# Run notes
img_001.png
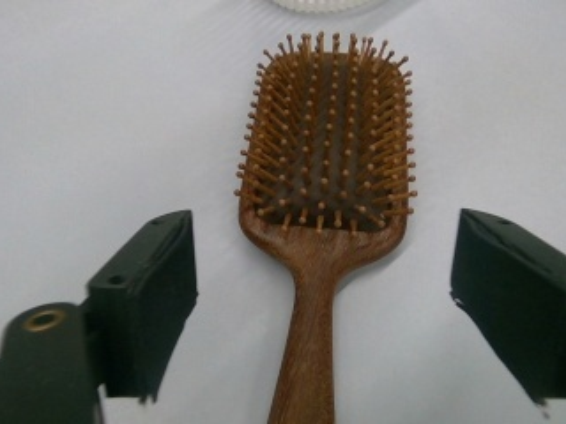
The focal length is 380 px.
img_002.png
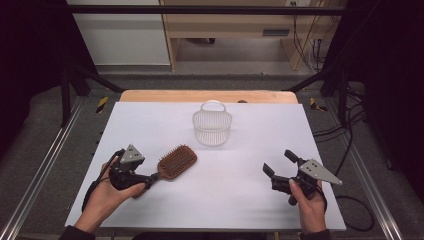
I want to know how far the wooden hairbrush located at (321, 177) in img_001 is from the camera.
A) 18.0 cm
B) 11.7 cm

A)

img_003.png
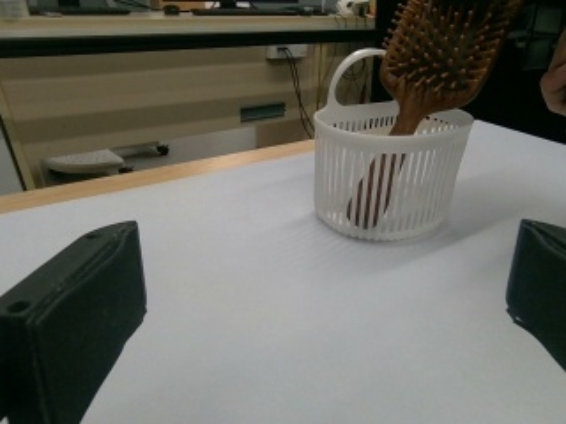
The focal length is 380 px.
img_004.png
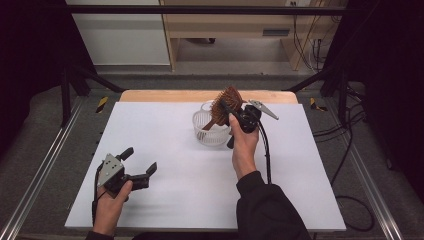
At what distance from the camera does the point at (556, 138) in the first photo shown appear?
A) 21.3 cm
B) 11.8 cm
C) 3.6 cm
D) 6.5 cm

A)

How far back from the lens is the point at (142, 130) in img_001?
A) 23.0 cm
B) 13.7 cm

A)

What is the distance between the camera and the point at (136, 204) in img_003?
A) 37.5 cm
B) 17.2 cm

A)

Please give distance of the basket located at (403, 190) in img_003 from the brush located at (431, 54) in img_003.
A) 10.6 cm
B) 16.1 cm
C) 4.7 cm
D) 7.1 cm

A)

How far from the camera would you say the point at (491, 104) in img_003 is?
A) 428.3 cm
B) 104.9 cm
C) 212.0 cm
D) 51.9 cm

B)

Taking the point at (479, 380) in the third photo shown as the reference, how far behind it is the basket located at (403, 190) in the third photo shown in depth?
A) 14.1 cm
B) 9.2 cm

B)

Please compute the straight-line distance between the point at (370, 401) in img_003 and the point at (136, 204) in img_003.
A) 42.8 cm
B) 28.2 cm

B)

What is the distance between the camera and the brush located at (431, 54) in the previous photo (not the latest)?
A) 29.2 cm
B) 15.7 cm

A)

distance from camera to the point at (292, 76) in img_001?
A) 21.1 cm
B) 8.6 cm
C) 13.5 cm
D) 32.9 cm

A)

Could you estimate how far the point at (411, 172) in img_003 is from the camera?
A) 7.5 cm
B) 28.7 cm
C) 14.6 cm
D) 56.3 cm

B)

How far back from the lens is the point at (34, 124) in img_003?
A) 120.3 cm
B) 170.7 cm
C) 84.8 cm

A)

